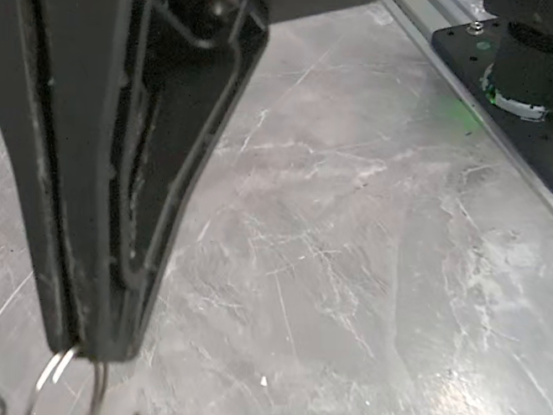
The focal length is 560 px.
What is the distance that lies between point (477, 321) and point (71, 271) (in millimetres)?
401

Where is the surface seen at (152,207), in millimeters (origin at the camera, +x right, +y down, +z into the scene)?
(-25, 0, 115)

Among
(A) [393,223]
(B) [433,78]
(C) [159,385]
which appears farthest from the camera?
(B) [433,78]

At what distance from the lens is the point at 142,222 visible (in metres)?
0.114

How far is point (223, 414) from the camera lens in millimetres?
403

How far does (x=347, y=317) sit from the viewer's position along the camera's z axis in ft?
1.494

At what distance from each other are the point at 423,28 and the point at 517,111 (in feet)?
0.464

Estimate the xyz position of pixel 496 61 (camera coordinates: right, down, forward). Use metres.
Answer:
(0.170, -0.119, 0.572)

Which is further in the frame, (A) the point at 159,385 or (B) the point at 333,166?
(B) the point at 333,166

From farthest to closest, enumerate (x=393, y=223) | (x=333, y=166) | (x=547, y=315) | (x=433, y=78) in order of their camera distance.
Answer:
(x=433, y=78) → (x=333, y=166) → (x=393, y=223) → (x=547, y=315)

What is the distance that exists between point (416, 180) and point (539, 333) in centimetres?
12.8

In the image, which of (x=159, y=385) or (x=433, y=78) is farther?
(x=433, y=78)

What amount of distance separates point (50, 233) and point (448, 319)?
1.305 feet

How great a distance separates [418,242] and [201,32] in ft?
1.296

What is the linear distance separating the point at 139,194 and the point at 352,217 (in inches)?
15.80

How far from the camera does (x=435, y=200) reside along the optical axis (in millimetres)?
527

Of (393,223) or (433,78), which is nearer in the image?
(393,223)

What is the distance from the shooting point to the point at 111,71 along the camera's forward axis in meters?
0.089

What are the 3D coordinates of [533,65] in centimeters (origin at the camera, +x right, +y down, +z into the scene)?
(18.6, -11.0, 54.7)

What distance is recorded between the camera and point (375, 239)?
1.633 feet

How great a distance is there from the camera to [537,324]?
46.8 centimetres

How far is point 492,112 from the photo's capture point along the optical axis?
58.2 cm

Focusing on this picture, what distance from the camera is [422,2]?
69.5cm
